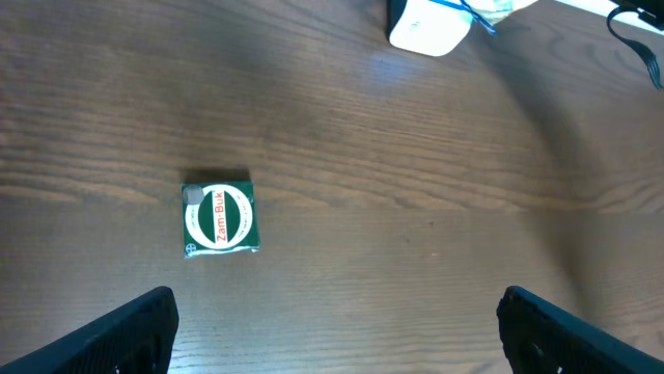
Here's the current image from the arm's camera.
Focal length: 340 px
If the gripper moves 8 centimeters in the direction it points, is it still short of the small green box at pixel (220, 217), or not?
yes

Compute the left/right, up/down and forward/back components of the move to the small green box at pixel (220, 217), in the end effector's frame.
left by 9.9 centimeters, down by 8.0 centimeters, forward by 18.1 centimeters

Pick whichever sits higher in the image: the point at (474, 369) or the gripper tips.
the gripper tips

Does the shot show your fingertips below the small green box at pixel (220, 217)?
yes

